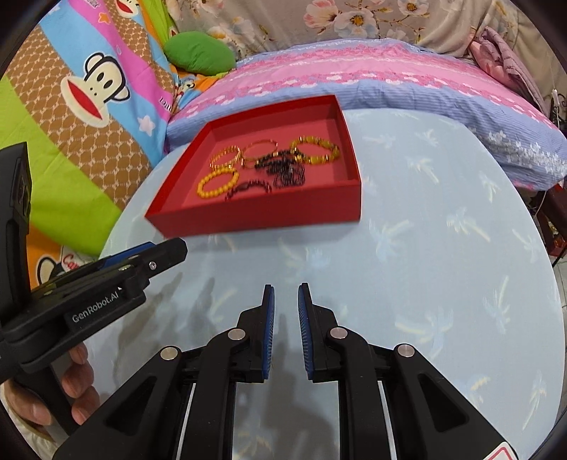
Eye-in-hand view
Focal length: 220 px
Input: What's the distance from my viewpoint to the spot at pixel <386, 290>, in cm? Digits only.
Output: 16.0
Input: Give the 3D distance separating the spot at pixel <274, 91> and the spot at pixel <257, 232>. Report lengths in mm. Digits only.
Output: 375
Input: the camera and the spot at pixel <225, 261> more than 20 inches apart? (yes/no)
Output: no
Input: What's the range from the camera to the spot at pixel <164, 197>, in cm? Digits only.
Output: 25.8
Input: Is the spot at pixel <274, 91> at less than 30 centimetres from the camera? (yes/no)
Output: no
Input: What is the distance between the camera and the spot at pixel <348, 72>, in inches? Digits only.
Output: 16.5
